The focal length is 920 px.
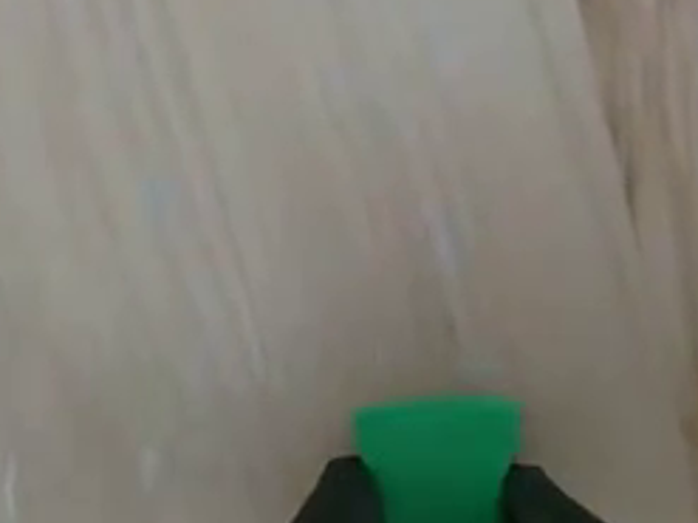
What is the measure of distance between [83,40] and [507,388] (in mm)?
60

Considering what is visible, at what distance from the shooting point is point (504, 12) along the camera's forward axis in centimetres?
9.8

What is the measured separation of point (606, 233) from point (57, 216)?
60 mm

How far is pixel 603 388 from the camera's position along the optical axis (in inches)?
3.87

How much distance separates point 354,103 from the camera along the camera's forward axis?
3.92 inches

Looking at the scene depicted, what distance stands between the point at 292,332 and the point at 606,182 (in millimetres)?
37

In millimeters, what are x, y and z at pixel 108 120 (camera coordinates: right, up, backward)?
(-26, 15, -103)

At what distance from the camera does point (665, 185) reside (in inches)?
3.80

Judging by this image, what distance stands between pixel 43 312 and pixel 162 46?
0.107 ft

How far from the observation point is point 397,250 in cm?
10.0

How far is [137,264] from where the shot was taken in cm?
10.3

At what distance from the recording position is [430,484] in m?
0.097

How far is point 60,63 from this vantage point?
0.338 feet

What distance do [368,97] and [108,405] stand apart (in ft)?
0.148

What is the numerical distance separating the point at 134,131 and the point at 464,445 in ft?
0.163

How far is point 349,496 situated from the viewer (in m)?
0.091

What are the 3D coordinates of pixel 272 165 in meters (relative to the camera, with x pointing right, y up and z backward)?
(-0.008, 0.010, -0.101)

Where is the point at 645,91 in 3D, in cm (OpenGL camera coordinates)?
(3.1, 1.8, -9.6)
